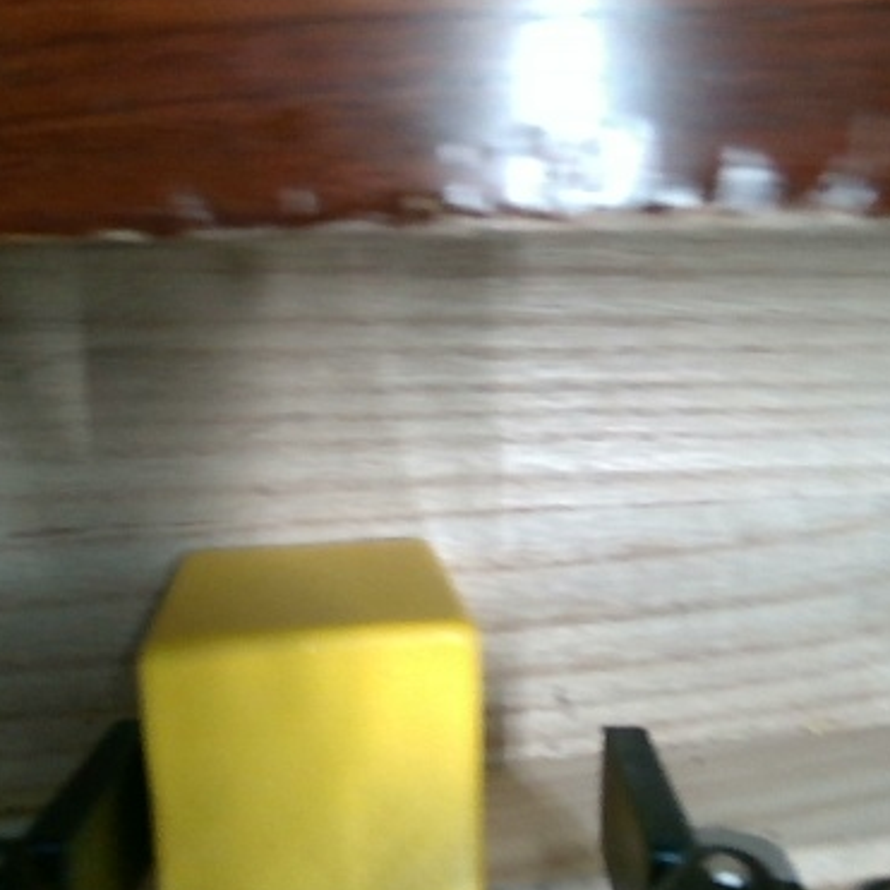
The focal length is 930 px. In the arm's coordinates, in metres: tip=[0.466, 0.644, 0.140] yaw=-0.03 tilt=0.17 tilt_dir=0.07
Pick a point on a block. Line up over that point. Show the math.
Block: pixel (313, 737)
Going straight down, the gripper lands at: (388, 763)
Error right in the picture ~ -0.014 m
Error up in the picture ~ 0.017 m
Picture right, in the arm's axes = (cos(yaw), sin(yaw)) = (cos(-0.03), sin(-0.03)) = (1.000, -0.030)
Picture up, in the arm's axes = (-sin(yaw), cos(yaw)) = (0.030, 1.000)
Move = error right * picture right + error up * picture up = -0.014 * (1.000, -0.030) + 0.017 * (0.030, 1.000) = (-0.013, 0.017) m
Target = tip + move = (0.466, 0.644) + (-0.013, 0.017) = (0.453, 0.661) m
Length of the move = sqrt((-0.013)**2 + 0.017**2) = 0.021 m
Already lined up (within 0.02 m)? 0.021 >= 0.02, so no
